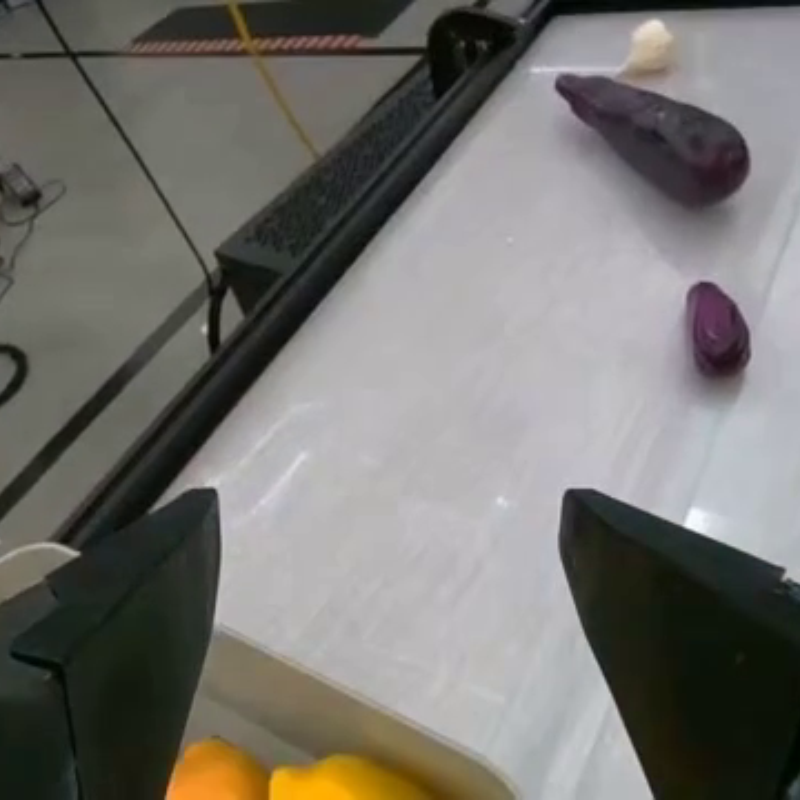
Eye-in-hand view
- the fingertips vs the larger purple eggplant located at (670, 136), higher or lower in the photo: Lower.
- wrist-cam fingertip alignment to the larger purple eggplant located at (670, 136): Right 17.1cm / up 6.1cm.
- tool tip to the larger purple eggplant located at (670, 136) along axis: 31.7cm.
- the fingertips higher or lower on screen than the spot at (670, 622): Higher.
